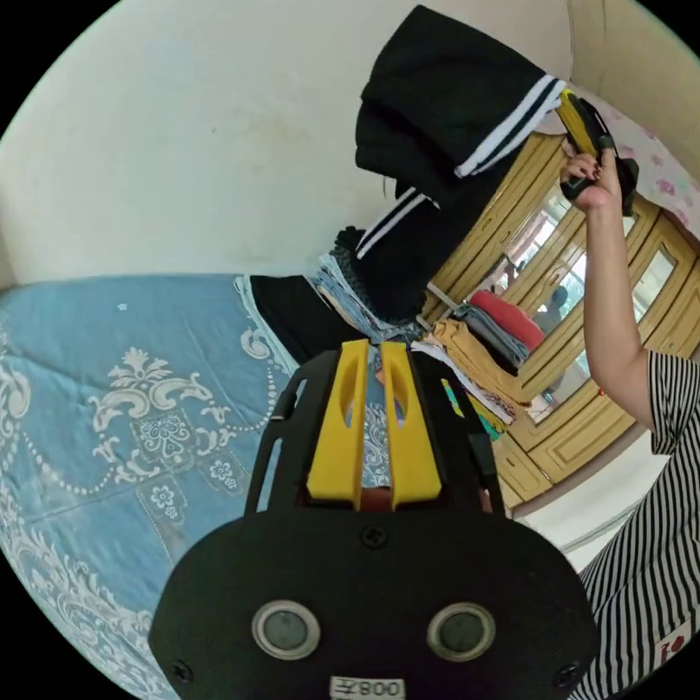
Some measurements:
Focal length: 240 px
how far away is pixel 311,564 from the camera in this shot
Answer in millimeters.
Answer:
41
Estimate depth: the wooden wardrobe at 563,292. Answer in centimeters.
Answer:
119
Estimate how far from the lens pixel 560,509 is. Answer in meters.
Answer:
1.20
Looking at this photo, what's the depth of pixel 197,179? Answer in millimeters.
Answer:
543
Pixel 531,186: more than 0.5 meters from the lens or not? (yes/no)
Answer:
Yes.
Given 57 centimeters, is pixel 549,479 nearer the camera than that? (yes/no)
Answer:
No.
